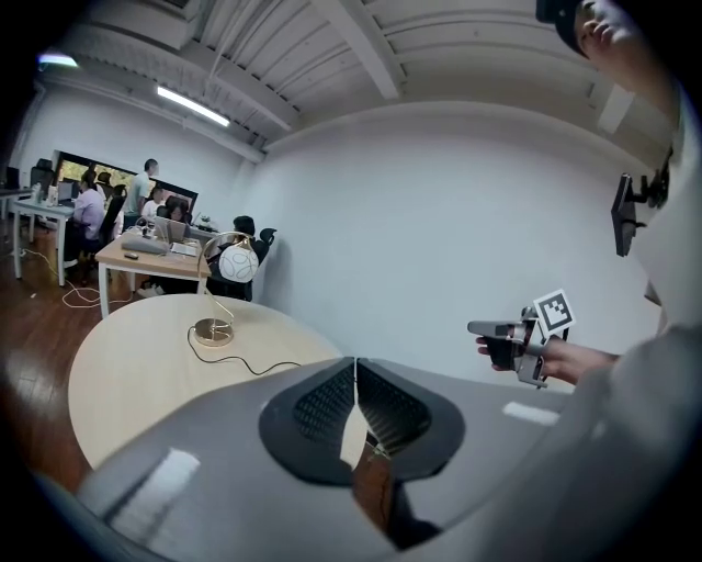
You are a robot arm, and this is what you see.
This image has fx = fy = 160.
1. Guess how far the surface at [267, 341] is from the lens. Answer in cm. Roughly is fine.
Looks like 60 cm.
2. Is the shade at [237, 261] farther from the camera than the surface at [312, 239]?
no
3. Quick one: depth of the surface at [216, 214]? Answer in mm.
Estimated at 2688 mm.
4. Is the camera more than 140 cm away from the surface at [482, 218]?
no
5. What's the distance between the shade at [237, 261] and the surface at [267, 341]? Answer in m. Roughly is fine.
It comes to 0.35 m.
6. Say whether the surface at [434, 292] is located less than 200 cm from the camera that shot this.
yes
